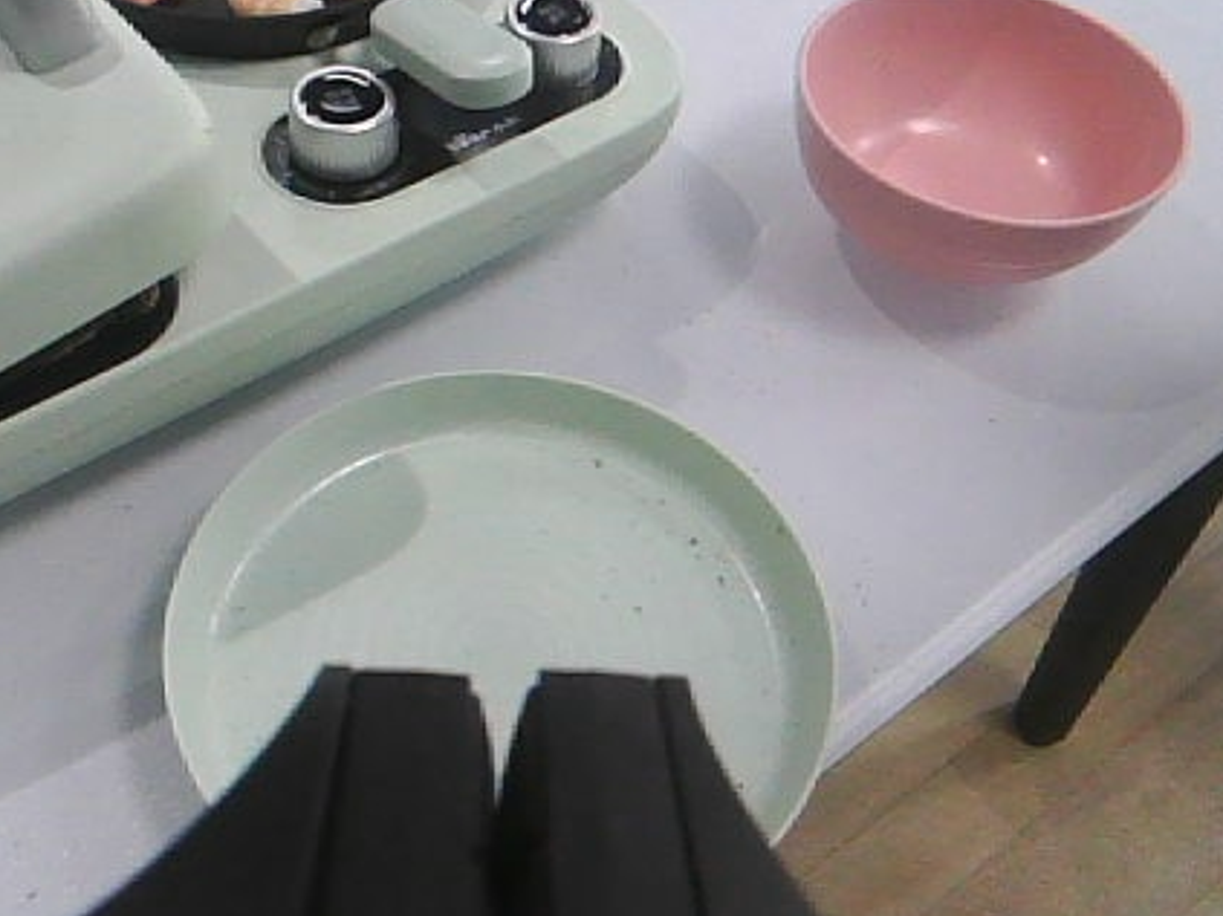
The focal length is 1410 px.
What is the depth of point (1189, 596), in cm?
140.9
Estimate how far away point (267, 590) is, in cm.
41.0
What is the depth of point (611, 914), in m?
0.083
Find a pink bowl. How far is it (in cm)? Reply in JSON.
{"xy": [987, 137], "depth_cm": 55.0}
